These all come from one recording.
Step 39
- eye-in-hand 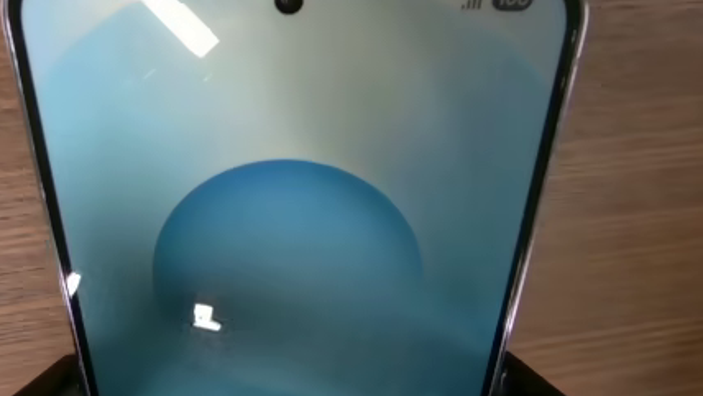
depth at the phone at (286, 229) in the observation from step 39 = 3.0 inches
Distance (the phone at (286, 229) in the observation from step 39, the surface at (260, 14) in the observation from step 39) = 1.2 inches
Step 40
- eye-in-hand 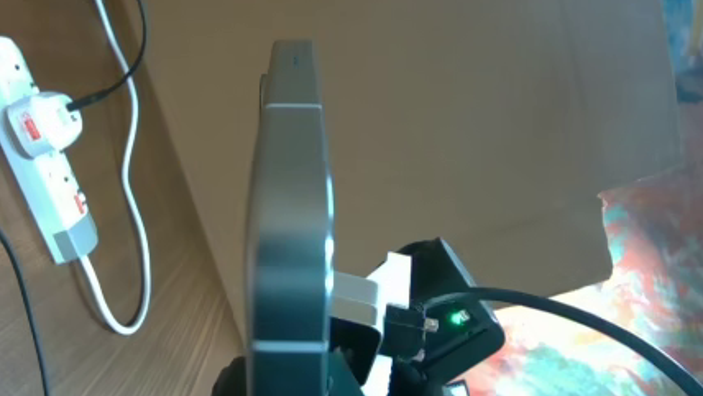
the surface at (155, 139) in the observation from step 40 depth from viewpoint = 30.6 inches
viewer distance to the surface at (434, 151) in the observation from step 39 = 2.9 inches
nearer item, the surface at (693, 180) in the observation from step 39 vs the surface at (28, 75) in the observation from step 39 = the surface at (28, 75) in the observation from step 39
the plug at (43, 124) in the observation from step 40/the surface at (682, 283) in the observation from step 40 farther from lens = the surface at (682, 283) in the observation from step 40
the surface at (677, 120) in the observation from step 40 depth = 34.9 inches
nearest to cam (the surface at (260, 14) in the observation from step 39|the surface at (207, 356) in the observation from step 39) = the surface at (260, 14) in the observation from step 39
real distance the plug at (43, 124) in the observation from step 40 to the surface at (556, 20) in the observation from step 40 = 28.5 inches
